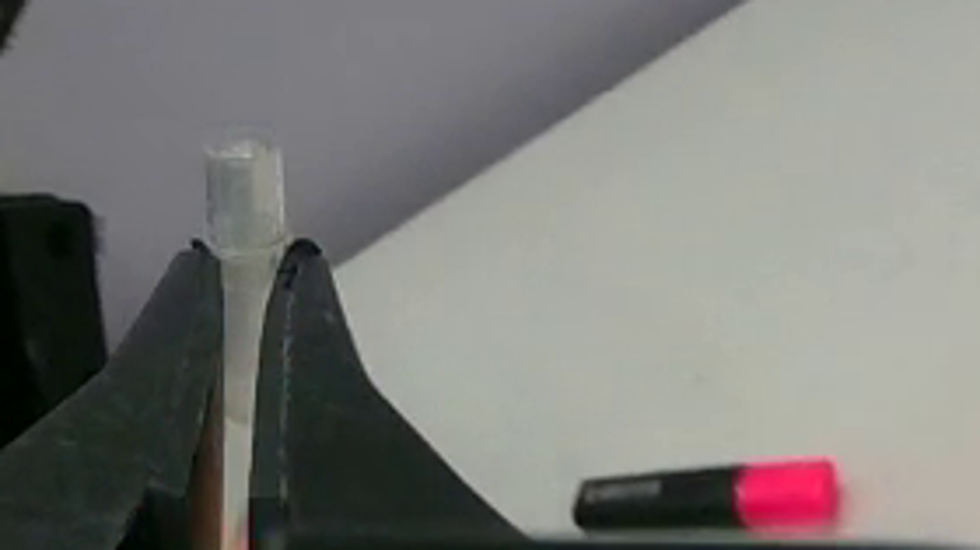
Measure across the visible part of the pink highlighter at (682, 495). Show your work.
Real size ~ 10.5 cm
Edge pixels: (575, 498), (837, 493)
Apparent size = sqrt((837 - 575)**2 + (498 - 493)**2) = 262 px
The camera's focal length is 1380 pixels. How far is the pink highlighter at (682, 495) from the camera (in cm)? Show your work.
Distance = focal length * real size / apparent size = 1380 * 10.5 / 262 = 55.3 cm
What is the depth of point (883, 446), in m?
0.52
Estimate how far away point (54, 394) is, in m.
0.28
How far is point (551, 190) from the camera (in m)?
0.82
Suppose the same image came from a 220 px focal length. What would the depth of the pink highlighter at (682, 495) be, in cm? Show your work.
Distance = focal length * real size / apparent size = 220 * 10.5 / 262 = 8.8 cm
